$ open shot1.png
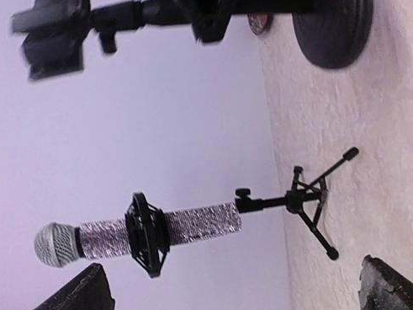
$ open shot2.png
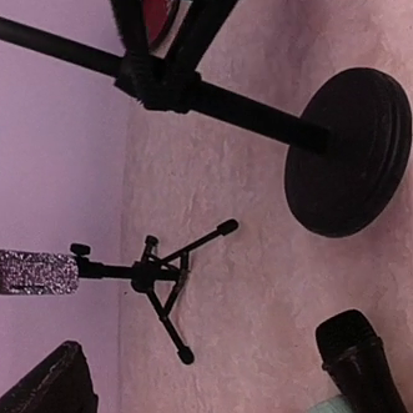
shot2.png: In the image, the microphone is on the right.
